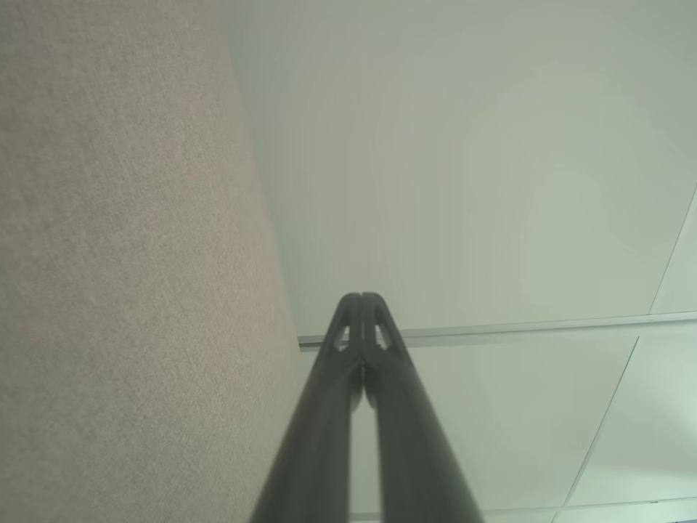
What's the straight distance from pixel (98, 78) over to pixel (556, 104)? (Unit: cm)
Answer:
About 57.0 cm apart.
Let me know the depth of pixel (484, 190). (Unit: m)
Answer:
I'd say 0.591 m.
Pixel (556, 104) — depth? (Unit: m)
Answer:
I'd say 0.520 m.
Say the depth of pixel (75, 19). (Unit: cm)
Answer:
17.2 cm from the camera.
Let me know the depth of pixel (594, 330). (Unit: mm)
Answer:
It's roughly 680 mm from the lens.
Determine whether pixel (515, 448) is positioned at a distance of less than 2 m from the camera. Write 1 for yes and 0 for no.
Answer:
1
